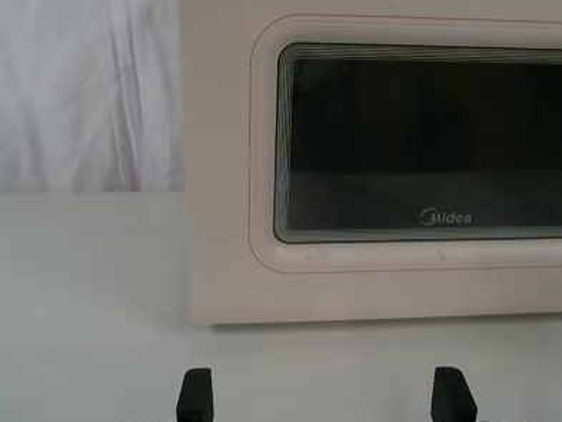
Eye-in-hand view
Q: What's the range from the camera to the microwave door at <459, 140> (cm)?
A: The microwave door at <459, 140> sits about 34.5 centimetres away.
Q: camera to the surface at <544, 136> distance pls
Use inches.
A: Maybe 13.7 inches.
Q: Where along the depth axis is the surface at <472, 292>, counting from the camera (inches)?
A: 15.2 inches from the camera.
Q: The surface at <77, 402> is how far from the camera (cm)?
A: Maybe 34.0 centimetres.
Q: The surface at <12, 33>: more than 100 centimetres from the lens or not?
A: nope
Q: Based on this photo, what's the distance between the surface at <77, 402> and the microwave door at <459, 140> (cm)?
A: Straight line: 27.8 centimetres.
